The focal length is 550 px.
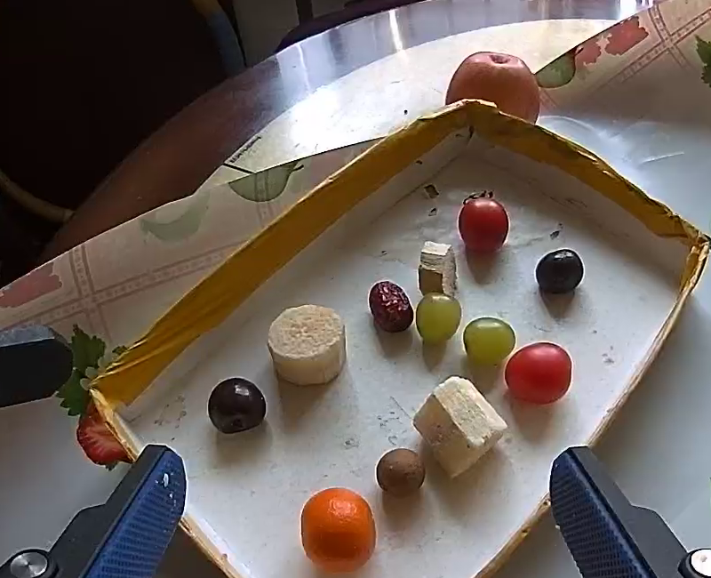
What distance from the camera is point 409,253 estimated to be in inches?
12.84

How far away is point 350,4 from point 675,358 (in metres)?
1.093

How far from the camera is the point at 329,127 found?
0.476 meters

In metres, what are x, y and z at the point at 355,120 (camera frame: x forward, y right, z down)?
(0.480, -0.001, -0.152)

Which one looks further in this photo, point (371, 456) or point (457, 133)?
point (457, 133)

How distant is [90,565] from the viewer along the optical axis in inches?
2.85

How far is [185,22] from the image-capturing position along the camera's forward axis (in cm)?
112.9

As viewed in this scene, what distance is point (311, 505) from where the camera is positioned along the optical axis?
0.210 meters

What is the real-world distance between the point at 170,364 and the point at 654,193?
0.330m

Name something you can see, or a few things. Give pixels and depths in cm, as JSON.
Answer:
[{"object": "apple", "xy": [493, 84], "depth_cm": 34.8}, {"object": "brown nut", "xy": [402, 470], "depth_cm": 22.5}]

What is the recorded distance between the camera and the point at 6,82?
115.8 centimetres

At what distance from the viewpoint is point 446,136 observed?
348mm

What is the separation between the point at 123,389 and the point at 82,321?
0.226 ft

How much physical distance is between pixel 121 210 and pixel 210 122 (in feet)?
0.430

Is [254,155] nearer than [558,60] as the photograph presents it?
No

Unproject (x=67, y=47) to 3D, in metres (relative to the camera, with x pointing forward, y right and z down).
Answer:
(1.125, -0.710, -0.599)

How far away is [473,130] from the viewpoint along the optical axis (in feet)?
1.161

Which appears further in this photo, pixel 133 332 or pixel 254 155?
pixel 254 155
